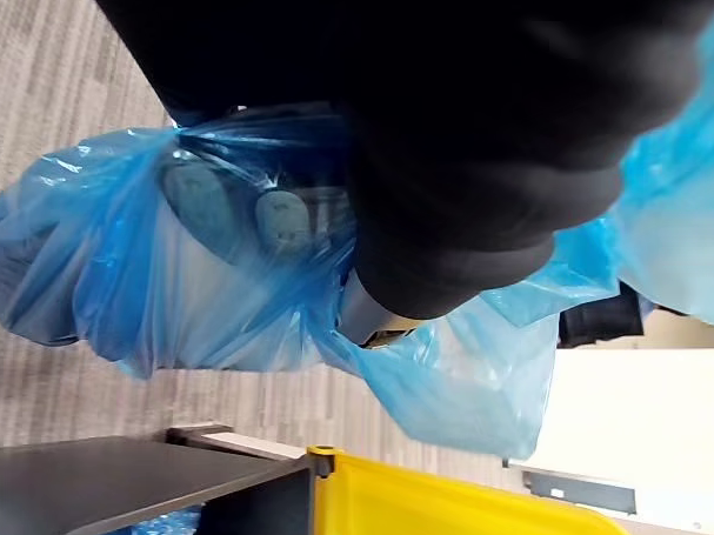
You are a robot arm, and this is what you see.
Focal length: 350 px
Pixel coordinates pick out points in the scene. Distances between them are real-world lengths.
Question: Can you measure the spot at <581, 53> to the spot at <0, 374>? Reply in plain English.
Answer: approx 682 mm

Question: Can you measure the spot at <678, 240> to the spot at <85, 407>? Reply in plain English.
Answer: approx 714 mm

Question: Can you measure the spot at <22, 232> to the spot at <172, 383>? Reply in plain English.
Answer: approx 608 mm

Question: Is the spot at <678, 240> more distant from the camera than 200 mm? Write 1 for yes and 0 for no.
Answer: 0

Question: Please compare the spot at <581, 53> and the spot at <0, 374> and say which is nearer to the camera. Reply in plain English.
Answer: Looks like the spot at <581, 53>.

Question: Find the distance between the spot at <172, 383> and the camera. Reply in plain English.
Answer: It's 671 mm away.

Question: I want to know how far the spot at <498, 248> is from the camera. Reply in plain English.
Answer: About 60 mm.

